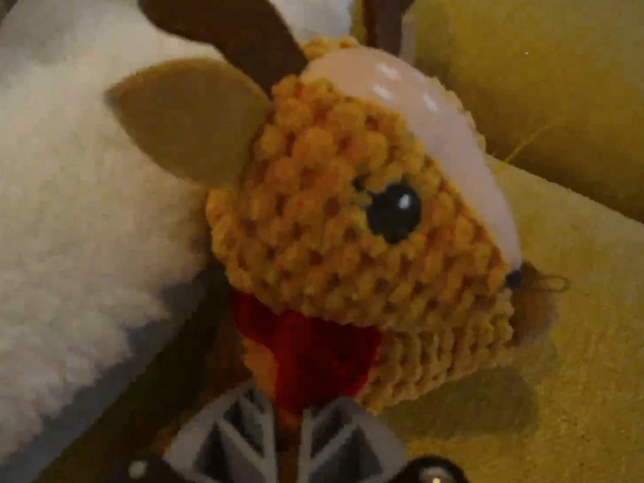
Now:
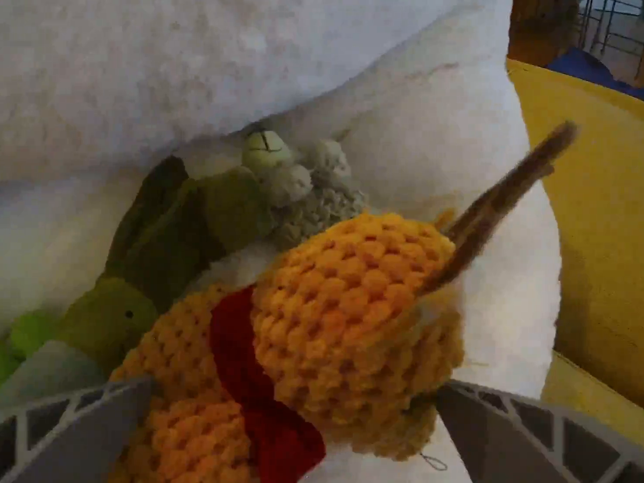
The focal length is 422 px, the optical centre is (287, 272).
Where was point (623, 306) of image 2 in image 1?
[504, 62]
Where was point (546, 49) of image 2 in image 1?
out of view
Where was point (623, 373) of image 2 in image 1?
[512, 140]
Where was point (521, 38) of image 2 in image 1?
out of view
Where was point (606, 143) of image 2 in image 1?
out of view
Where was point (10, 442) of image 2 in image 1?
on the gripper
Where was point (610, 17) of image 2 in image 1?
out of view
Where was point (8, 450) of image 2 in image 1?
on the gripper
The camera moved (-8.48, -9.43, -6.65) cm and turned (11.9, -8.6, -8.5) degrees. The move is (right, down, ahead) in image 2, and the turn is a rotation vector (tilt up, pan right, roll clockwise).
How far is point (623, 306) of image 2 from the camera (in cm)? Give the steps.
In image 1: (504, 62)
Lens distortion: too large to triangulate
Depth ≈ 34.3 cm
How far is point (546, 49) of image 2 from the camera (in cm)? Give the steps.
In image 1: out of view, so can't triangulate
Depth ≈ 282.8 cm
